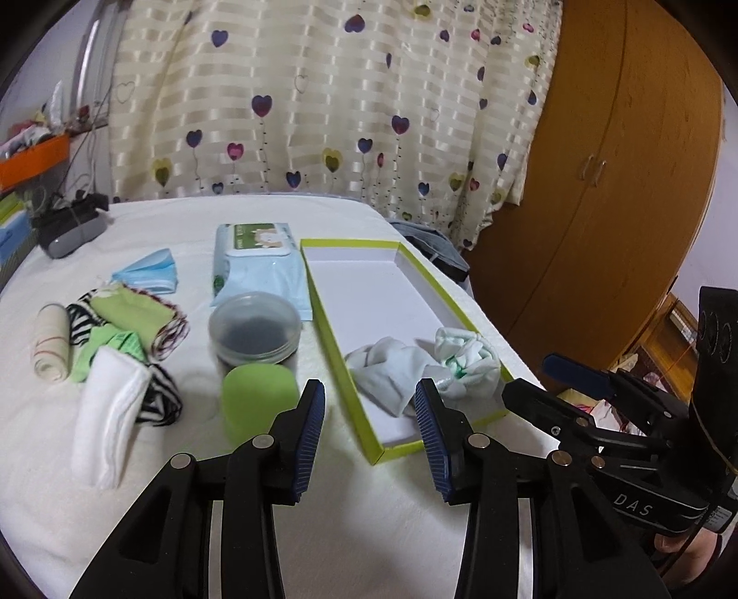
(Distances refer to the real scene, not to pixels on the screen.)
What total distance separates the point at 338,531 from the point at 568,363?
0.192 metres

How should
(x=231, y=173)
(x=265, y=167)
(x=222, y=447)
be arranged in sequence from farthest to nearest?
(x=265, y=167) → (x=231, y=173) → (x=222, y=447)

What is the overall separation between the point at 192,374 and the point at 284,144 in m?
0.628

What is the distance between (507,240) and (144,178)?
1196mm

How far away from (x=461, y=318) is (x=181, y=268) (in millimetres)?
348

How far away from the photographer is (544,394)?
11.9cm

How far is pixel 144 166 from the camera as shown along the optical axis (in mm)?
446

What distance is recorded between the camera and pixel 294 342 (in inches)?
7.62

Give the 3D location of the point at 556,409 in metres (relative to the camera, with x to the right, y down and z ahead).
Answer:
(0.090, 0.046, 0.109)

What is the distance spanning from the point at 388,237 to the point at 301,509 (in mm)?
450

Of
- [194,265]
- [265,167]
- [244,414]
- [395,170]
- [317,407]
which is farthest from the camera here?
[395,170]

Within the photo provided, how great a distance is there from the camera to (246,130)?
0.575 meters

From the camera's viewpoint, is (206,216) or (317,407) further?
(206,216)

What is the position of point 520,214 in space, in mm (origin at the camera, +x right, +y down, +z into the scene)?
(572, -372, 916)

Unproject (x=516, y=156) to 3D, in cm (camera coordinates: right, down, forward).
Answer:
(53.5, -56.4, 81.0)

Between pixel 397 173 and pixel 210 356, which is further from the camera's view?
pixel 397 173

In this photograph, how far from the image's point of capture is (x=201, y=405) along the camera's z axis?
0.616 feet

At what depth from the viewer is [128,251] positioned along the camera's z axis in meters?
0.300

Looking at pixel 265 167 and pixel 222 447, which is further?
pixel 265 167

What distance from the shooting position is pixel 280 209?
0.492 metres

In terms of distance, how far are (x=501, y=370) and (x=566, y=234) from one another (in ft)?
2.649

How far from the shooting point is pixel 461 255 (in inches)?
46.65

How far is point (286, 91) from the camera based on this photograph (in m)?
0.512
